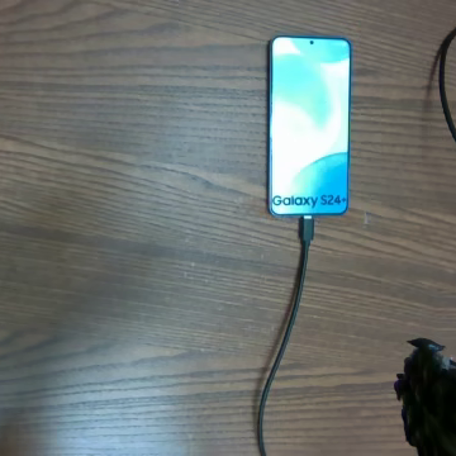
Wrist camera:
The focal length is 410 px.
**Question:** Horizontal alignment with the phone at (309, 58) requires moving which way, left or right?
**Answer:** right

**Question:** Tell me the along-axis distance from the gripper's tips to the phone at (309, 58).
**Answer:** 319 millimetres

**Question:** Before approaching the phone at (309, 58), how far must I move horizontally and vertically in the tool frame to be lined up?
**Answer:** right 115 millimetres and up 48 millimetres

